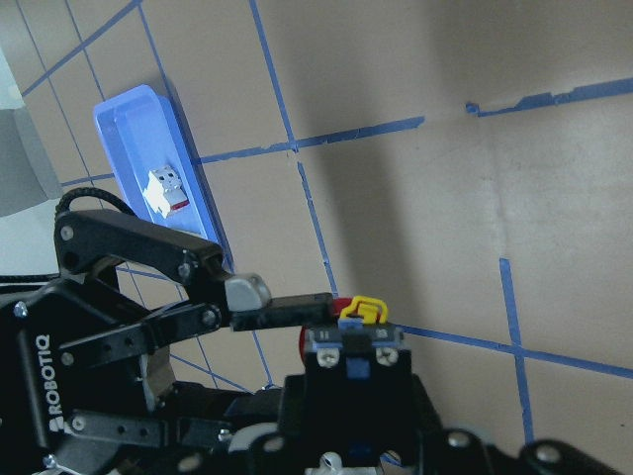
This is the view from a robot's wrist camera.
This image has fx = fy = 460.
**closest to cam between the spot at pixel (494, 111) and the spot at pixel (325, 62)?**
the spot at pixel (494, 111)

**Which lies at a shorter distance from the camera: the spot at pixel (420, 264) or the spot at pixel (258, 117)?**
the spot at pixel (420, 264)

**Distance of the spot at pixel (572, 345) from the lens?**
16.2 inches

